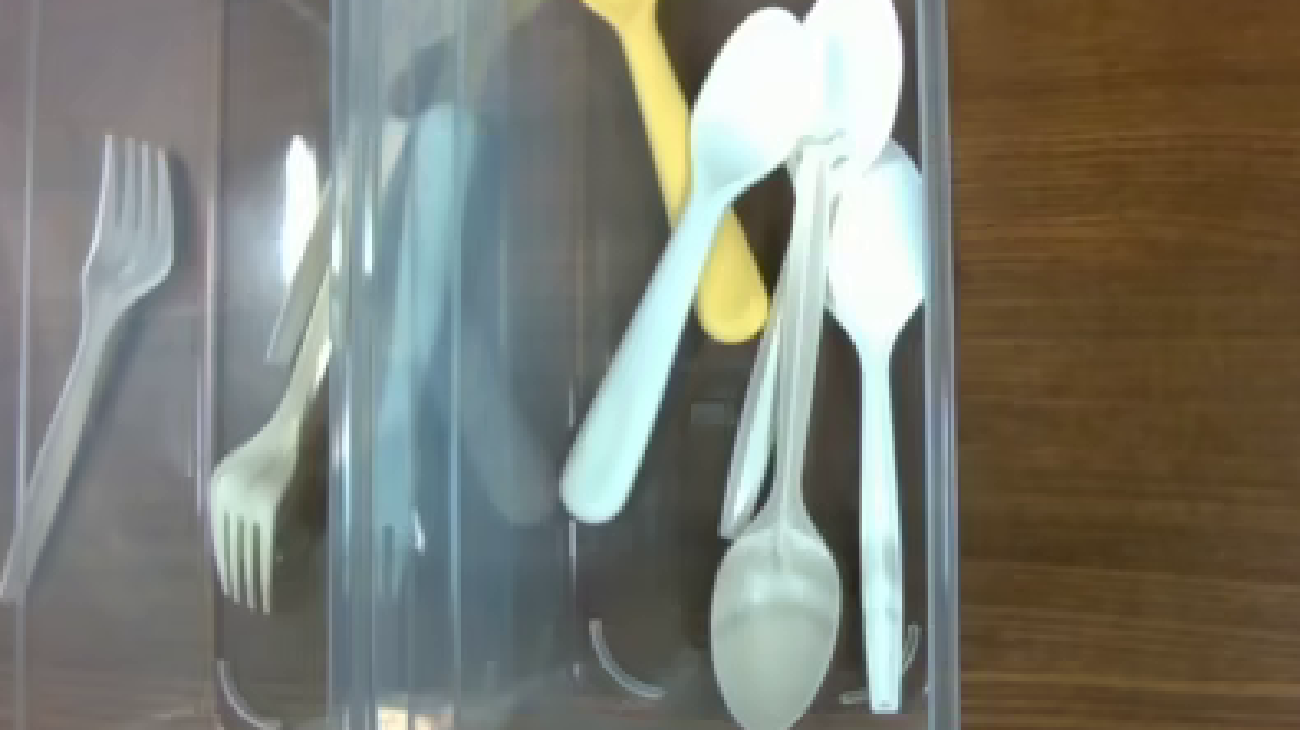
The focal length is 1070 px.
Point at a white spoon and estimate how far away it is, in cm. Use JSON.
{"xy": [755, 110], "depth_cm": 30.6}
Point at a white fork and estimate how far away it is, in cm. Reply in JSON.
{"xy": [133, 218], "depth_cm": 37.6}
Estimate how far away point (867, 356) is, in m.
0.31
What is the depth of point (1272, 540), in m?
0.29
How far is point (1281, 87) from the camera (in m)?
0.30
